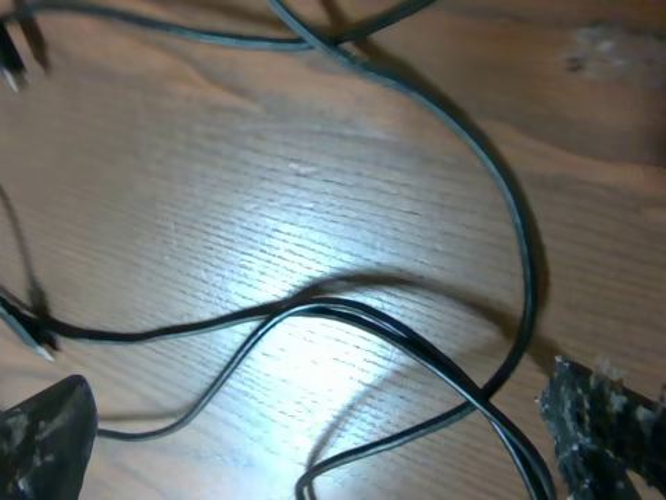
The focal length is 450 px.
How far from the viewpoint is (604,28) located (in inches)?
5.55

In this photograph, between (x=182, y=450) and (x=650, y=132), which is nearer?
(x=650, y=132)

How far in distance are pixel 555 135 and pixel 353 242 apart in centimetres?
8.1

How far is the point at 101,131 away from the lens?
7.89 inches

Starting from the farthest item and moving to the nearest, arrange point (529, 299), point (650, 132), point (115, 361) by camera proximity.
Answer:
point (115, 361), point (529, 299), point (650, 132)

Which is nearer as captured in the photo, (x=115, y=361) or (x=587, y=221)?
(x=587, y=221)

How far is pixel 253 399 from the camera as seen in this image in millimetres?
227

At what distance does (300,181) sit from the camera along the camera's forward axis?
0.599 ft

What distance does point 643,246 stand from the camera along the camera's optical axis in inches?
6.21

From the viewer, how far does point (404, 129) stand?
0.166 meters

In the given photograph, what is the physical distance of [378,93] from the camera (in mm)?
164

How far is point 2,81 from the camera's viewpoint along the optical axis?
206 mm

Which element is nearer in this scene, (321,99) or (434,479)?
(321,99)

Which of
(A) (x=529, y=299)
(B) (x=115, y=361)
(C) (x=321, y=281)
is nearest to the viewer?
(A) (x=529, y=299)

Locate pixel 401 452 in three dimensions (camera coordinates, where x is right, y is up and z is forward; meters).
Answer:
(0.032, -0.094, 0.213)

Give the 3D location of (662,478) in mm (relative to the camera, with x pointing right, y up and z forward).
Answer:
(47, -33, 67)

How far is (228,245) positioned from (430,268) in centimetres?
8.9

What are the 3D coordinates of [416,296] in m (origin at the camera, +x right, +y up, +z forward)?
(0.034, -0.019, 0.185)

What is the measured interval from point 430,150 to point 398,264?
0.046m

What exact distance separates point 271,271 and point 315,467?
0.108 m

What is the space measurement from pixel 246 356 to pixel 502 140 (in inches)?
5.83

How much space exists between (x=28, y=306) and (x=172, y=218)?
123mm

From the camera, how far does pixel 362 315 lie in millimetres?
195
